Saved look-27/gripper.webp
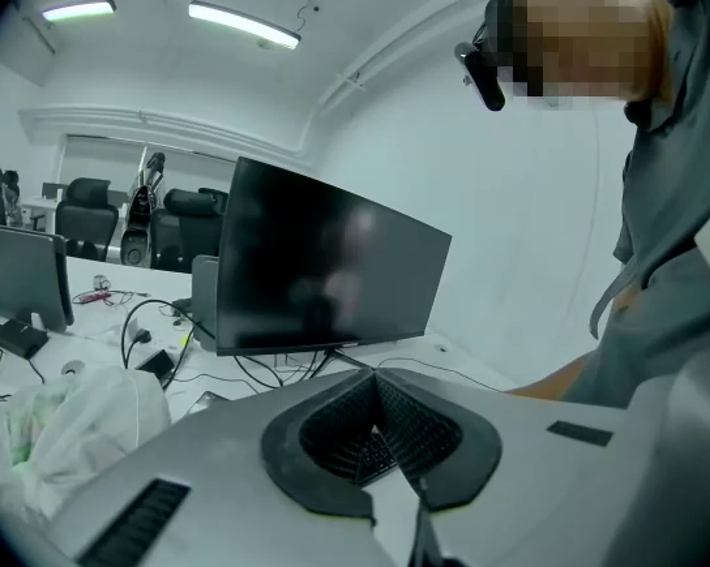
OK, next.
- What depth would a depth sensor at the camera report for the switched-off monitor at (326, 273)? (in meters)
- 0.412 meters
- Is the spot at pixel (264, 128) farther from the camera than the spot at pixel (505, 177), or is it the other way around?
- the spot at pixel (264, 128)
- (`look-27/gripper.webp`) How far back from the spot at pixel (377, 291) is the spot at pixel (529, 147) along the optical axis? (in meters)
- 0.125 meters
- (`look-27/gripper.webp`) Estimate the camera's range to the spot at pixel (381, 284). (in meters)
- 0.499 meters
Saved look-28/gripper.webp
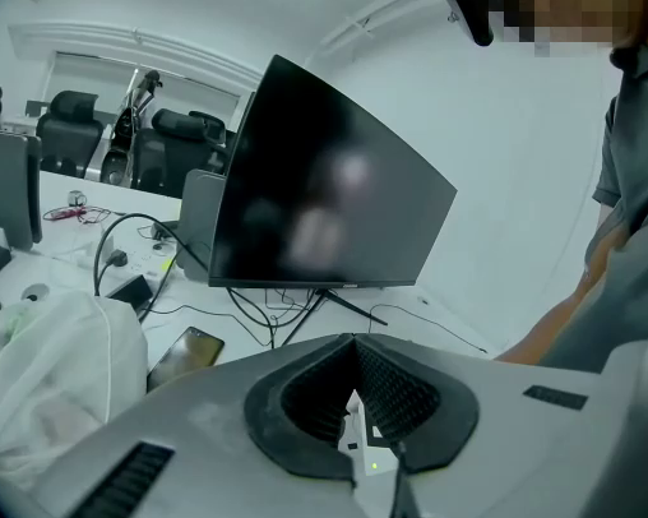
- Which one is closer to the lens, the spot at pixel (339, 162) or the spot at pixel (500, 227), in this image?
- the spot at pixel (339, 162)
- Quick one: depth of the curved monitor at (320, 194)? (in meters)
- 0.321 meters
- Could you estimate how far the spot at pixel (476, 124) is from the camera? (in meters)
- 0.716 meters
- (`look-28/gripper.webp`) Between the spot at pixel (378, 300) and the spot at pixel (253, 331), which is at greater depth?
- the spot at pixel (378, 300)
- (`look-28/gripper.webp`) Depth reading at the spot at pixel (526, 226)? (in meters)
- 0.564 meters
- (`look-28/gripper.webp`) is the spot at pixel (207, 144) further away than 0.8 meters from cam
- yes
